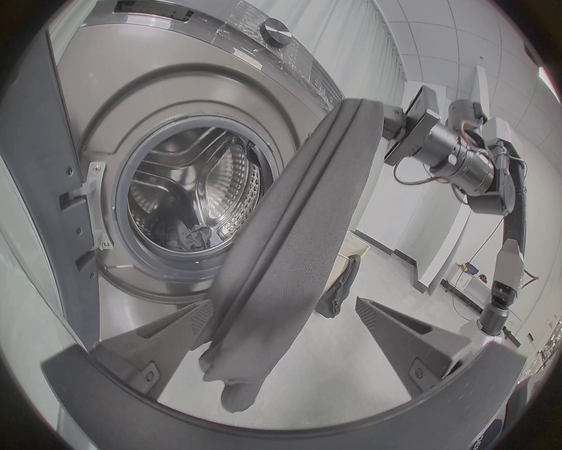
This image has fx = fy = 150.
farther from camera (the spot at (378, 274) vs the spot at (265, 164)) = the spot at (378, 274)
farther from camera (the spot at (386, 287) vs the spot at (389, 175)) = the spot at (389, 175)
farther from camera (the spot at (160, 209) vs the spot at (383, 181)) = the spot at (383, 181)
